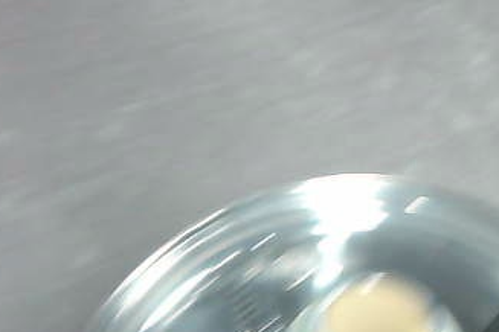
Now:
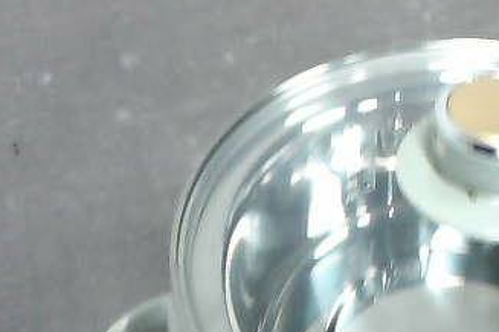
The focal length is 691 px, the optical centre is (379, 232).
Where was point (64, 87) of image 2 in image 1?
out of view
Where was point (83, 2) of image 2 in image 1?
out of view
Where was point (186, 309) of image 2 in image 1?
out of view
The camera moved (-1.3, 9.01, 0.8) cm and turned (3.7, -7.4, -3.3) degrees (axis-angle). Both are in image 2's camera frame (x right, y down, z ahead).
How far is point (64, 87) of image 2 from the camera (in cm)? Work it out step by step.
In image 1: out of view, so can't triangulate
Depth ≈ 55.2 cm
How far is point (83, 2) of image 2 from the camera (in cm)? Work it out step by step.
In image 1: out of view, so can't triangulate
Depth ≈ 63.7 cm
